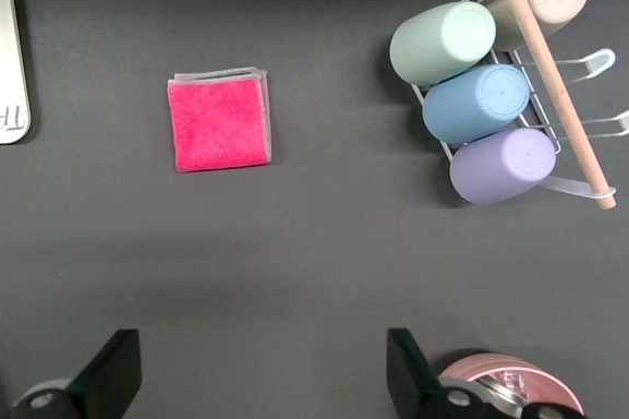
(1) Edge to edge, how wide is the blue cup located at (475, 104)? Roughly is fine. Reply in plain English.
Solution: From the image, the width of the blue cup located at (475, 104) is estimated at 0.07 m.
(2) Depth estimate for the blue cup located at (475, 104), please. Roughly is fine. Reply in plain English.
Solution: Along the camera's viewing axis, the blue cup located at (475, 104) is 0.40 m out.
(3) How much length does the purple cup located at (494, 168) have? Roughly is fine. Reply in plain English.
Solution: Tip to tip, the purple cup located at (494, 168) measures about 0.11 m.
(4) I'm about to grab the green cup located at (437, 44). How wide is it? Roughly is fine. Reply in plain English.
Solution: The real-world width of the green cup located at (437, 44) is close to 0.07 m.
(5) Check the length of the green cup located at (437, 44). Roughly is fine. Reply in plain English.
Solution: Along its longest axis, the green cup located at (437, 44) measures 0.12 m.
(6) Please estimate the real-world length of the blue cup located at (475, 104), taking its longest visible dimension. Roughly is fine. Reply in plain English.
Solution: Based on the photo, the length of the blue cup located at (475, 104) is estimated at 0.11 m.
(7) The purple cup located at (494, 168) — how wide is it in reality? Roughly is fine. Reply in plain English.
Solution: The purple cup located at (494, 168) is roughly 0.07 m across.
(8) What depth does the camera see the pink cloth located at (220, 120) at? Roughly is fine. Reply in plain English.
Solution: The pink cloth located at (220, 120) appears at a camera distance of 0.53 m.
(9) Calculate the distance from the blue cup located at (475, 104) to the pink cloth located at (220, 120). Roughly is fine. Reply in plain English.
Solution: The direct distance between the blue cup located at (475, 104) and the pink cloth located at (220, 120) works out to 0.29 m.
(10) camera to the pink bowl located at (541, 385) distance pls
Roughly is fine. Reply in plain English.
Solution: The estimated depth of the pink bowl located at (541, 385) from the camera is 0.53 m.
